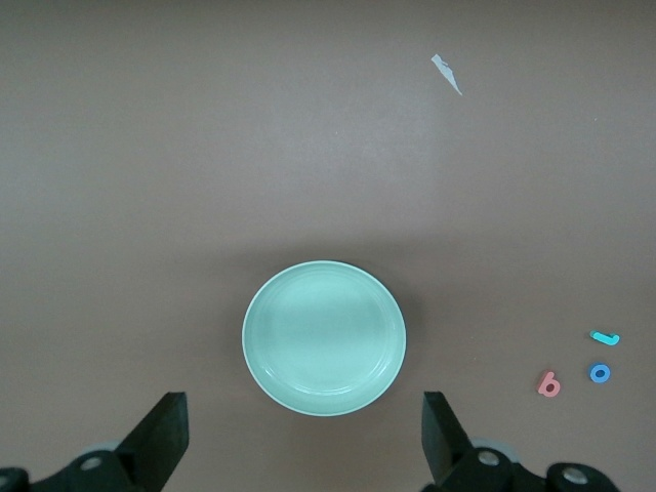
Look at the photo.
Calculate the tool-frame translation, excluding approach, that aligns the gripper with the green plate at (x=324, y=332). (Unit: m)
Shift 0.001 metres right and 0.070 metres down.
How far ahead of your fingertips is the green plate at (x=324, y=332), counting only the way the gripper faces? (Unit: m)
I'd say 0.330 metres.
